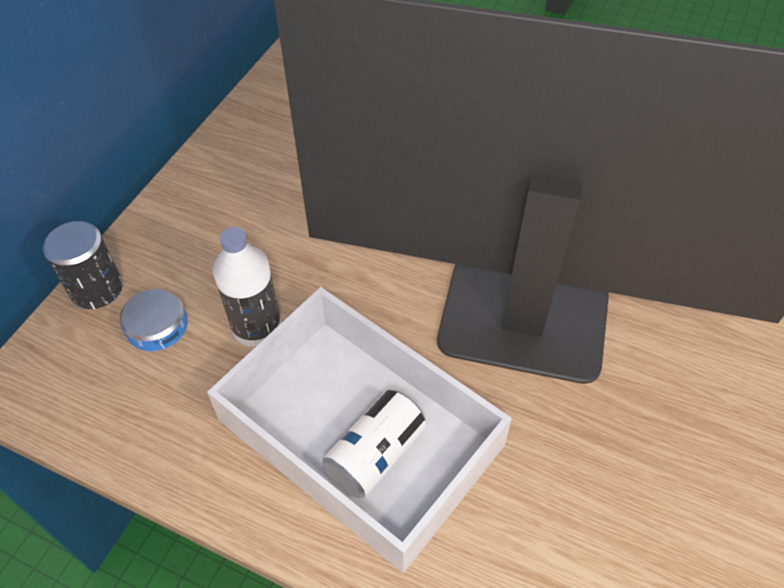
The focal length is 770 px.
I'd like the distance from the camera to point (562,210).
83.4 centimeters
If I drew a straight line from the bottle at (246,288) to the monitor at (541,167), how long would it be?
37.7 centimeters
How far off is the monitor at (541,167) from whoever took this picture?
82.8 centimeters
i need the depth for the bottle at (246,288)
93.6 centimeters
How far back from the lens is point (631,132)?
76.3 centimeters
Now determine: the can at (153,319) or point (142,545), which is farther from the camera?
point (142,545)
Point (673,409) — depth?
98.1 centimeters
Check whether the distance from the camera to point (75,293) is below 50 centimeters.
nope
